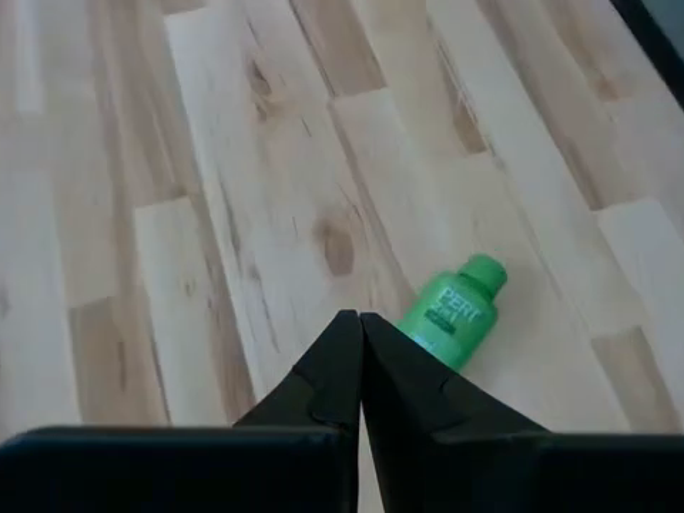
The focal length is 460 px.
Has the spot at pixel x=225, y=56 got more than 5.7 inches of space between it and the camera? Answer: Yes
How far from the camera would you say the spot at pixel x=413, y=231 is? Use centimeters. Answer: 28.0 centimeters
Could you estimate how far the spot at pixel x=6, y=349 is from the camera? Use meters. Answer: 0.238 meters
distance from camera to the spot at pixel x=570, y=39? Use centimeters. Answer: 34.2 centimeters
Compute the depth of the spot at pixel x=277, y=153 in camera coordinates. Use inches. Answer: 11.5 inches
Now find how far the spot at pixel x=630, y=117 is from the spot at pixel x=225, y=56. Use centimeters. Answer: 27.9 centimeters
